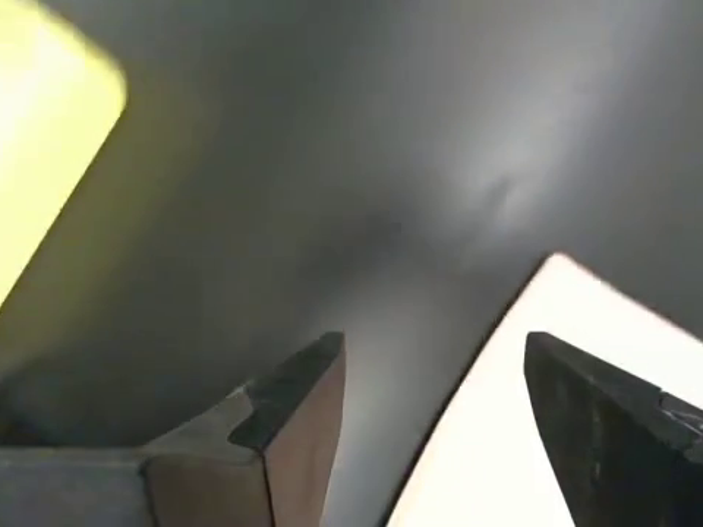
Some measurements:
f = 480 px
**What is the fingertip distance to the yellow lid?
1: 0.44 metres 2: 0.24 metres**
2: 0.24 metres

